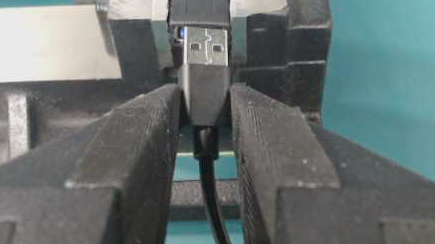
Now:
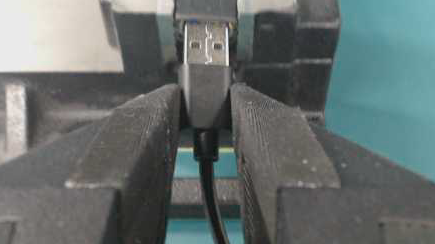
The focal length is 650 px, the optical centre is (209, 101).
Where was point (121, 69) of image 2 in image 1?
[119, 76]
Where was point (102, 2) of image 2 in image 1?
[99, 11]
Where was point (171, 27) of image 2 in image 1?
[166, 33]
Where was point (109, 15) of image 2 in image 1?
[106, 23]
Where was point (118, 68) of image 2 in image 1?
[116, 75]
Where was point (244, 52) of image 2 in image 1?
[238, 55]
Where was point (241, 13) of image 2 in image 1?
[234, 17]
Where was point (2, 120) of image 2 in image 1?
[5, 130]
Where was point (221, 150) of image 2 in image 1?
[221, 152]
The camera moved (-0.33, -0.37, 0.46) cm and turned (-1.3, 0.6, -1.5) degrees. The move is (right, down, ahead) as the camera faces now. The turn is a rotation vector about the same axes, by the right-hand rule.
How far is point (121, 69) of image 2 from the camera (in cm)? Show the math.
Same point in image 1: (119, 76)
Lens distortion: small
With the camera's turn undone = (119, 76) rotated by (1.3, -0.6, 1.5) degrees = (113, 59)
Parallax in y = 59 - 69 = -10 px
Pixels from centre = 59 - 101 = -42 px
Depth = (focal length · move down - pixels from centre · move ahead) / parallax = (650 · (-0.37) - (-42) · 0.46) / (-10) = (-240.5 - (-19.32)) / (-10) = -221.18 / (-10) = 22.1 cm
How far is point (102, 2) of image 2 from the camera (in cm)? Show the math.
Same point in image 1: (99, 11)
Lens distortion: small
With the camera's turn undone = (99, 11) rotated by (1.3, -0.6, 1.5) degrees = (94, -7)
Parallax in y = -7 - 2 = -9 px, too small to triangulate
Estimated depth ≈ 21.0 cm
